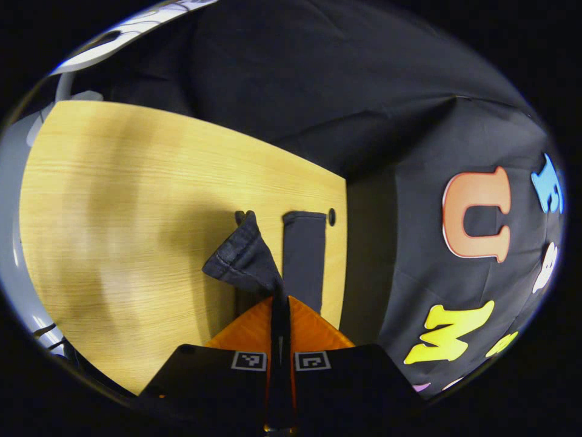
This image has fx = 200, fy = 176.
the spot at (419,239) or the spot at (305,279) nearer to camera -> spot at (305,279)
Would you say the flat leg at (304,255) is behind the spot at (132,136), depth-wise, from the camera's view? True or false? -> True
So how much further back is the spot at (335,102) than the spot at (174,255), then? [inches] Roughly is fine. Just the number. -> 15
